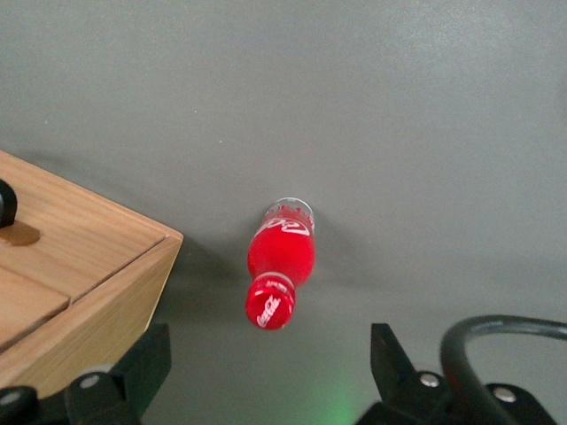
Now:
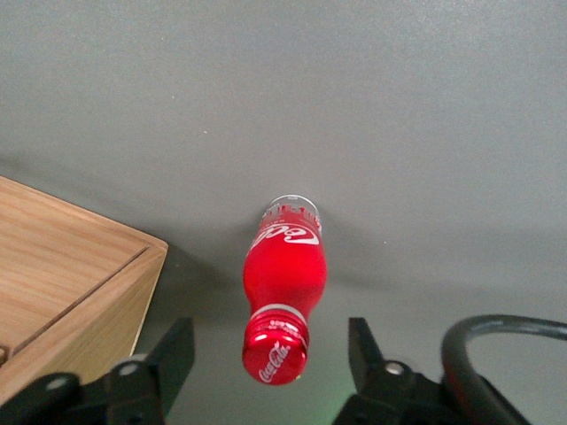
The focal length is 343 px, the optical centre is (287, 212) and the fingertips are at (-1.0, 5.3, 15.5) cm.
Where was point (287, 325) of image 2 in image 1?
[279, 285]
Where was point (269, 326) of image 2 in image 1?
[266, 284]
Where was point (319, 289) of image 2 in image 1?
[308, 269]
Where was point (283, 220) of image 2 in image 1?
[281, 216]
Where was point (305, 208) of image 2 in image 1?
[301, 208]
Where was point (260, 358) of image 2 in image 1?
[258, 307]
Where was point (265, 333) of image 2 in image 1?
[262, 289]
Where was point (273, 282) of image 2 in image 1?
[270, 258]
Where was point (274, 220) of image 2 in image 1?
[274, 216]
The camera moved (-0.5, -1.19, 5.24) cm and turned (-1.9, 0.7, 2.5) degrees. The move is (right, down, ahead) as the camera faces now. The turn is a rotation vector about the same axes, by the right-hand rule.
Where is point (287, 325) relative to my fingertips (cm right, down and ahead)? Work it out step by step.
In image 1: (279, 285)
Lens distortion: small
Without the rotation = (279, 285) rotated by (1.9, -0.7, -2.5) degrees = (278, 274)
Shift in y = 274 - 325 = -51 px
Pixels from centre = 274 - 212 = 62 px
Depth = (focal length * move down - pixels from centre * move ahead) / shift = (343 * (-1.19) - 62 * 5.24) / (-51) = (-408.17 - 324.88) / (-51) = -733.05 / (-51) = 14.4 cm
Right of the camera = (x - centre x) * depth / focal length = (287 - 287) * 14.4 / 343 = 0.0 cm
Down from the camera = (y - centre y) * depth / focal length = (325 - 212) * 14.4 / 343 = 4.7 cm
Offset = (right, down, depth) - fingertips = (0.0, 4.7, 14.4) - (-1.0, 5.3, 15.5) = (1.0, -0.6, -1.1) cm
Between the fingers? yes
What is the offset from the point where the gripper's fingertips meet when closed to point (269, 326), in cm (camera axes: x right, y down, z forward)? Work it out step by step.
In image 1: (266, 284)
Lens distortion: small
Without the rotation = (266, 284) rotated by (1.9, -0.7, -2.5) degrees = (265, 273)
Shift in y = 273 - 326 = -53 px
Pixels from centre = 273 - 212 = 61 px
Depth = (focal length * move down - pixels from centre * move ahead) / shift = (343 * (-1.19) - 61 * 5.24) / (-53) = (-408.17 - 319.64) / (-53) = -727.81 / (-53) = 13.7 cm
Right of the camera = (x - centre x) * depth / focal length = (269 - 287) * 13.7 / 343 = -0.7 cm
Down from the camera = (y - centre y) * depth / focal length = (326 - 212) * 13.7 / 343 = 4.6 cm
Offset = (right, down, depth) - fingertips = (-0.7, 4.6, 13.7) - (-1.0, 5.3, 15.5) = (0.3, -0.7, -1.8) cm
Between the fingers? yes
